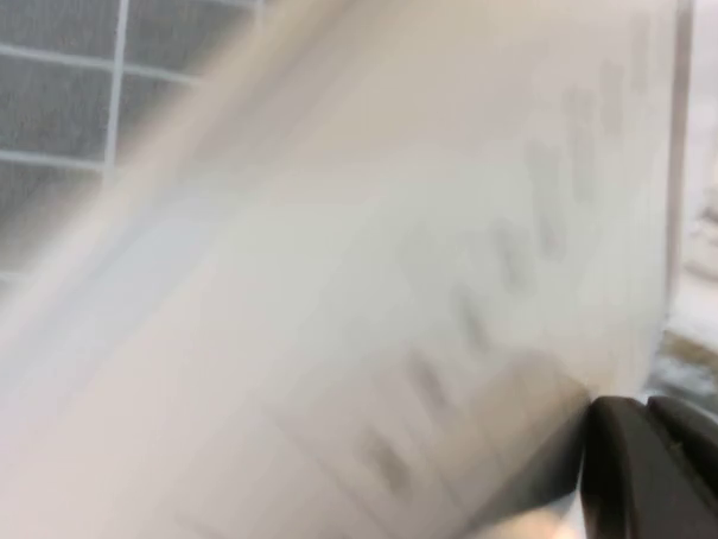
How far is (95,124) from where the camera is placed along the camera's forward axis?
26.4 centimetres

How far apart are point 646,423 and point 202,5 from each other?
0.265 m

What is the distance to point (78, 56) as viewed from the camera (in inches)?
10.79

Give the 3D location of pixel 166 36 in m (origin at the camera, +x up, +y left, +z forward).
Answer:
(0.094, 0.077, 0.291)

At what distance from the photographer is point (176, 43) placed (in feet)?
0.955

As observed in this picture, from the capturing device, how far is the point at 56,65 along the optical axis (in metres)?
0.269

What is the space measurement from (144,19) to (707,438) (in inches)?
10.32

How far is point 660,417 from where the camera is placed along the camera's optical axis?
0.102 meters

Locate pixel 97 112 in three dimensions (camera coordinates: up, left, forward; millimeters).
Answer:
(58, 96, 267)

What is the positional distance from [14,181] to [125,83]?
0.058 m

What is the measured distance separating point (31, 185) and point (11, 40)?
6.0cm

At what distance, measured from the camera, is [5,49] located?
0.262 meters

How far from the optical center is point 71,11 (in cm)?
27.7

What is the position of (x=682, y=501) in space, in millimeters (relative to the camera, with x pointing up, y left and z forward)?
(-26, -36, 80)

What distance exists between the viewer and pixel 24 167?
248 mm

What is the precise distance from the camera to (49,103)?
0.262 m

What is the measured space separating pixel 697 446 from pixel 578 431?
1.22 inches
